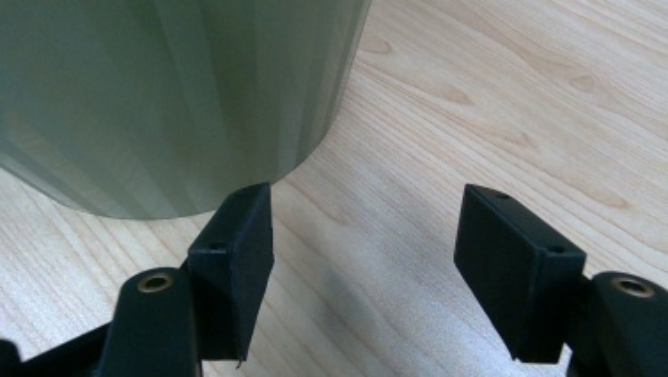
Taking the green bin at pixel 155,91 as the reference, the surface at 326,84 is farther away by 4 centimeters.
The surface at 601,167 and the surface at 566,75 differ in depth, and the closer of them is the surface at 601,167.
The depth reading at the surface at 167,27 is 8 centimeters.
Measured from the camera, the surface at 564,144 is 19 centimeters away.
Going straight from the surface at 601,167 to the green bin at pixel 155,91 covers 19 centimeters.
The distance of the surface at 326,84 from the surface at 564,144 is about 12 centimeters.
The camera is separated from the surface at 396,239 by 15 centimeters.
